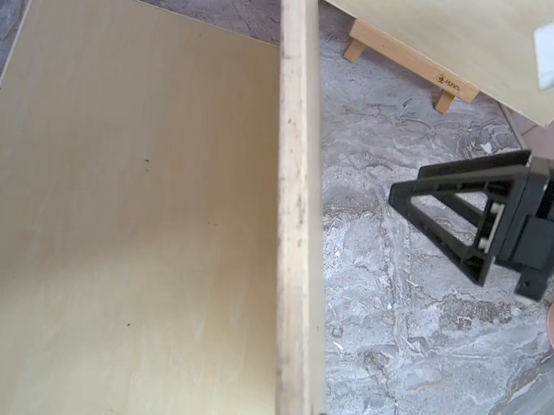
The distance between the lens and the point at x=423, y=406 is 0.352 m.
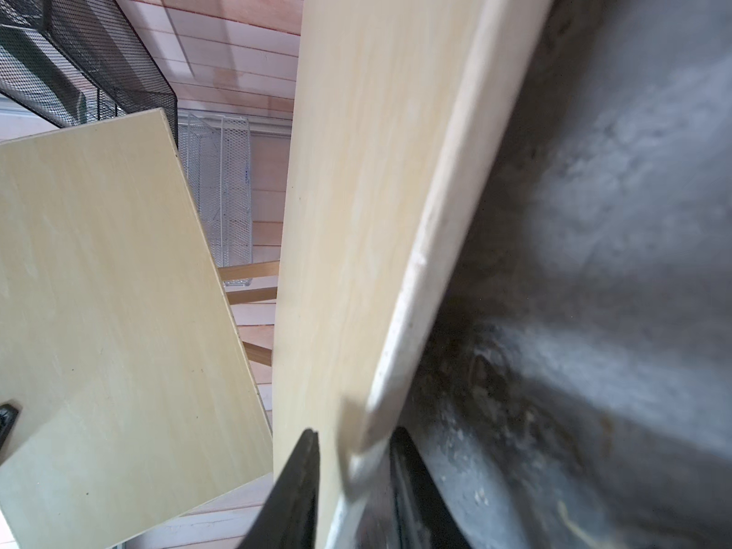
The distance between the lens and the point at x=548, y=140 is 0.067 m.
